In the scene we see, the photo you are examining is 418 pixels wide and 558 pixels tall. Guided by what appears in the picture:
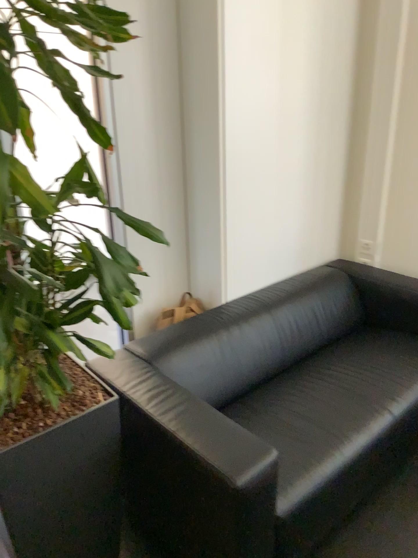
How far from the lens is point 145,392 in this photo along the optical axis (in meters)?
1.60

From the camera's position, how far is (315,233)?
2836mm

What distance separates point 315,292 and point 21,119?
6.35ft

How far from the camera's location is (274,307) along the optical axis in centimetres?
231

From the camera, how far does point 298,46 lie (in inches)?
90.7

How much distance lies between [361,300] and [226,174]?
3.61 ft

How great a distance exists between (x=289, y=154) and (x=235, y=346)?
108 cm

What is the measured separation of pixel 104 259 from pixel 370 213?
1935 millimetres

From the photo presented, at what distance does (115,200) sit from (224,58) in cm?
77

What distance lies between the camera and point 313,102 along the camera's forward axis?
2506mm

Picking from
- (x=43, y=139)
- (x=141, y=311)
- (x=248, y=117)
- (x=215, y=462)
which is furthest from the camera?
(x=43, y=139)

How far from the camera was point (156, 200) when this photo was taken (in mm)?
2238

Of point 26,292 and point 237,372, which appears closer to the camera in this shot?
point 26,292

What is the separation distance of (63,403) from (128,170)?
3.57ft

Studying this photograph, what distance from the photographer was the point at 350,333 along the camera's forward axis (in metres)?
2.51

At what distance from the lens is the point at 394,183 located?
253 cm

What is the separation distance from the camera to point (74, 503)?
146cm

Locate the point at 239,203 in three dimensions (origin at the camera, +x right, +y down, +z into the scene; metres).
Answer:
(0.15, -0.35, 2.28)

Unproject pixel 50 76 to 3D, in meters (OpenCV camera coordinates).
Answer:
(-0.43, -0.53, 1.25)

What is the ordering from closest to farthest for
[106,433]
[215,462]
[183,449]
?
[215,462]
[183,449]
[106,433]

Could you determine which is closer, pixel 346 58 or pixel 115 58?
pixel 115 58

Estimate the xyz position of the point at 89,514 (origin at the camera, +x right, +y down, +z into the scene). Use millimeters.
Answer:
(-394, 800, 1531)

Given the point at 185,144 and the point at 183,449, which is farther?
the point at 185,144
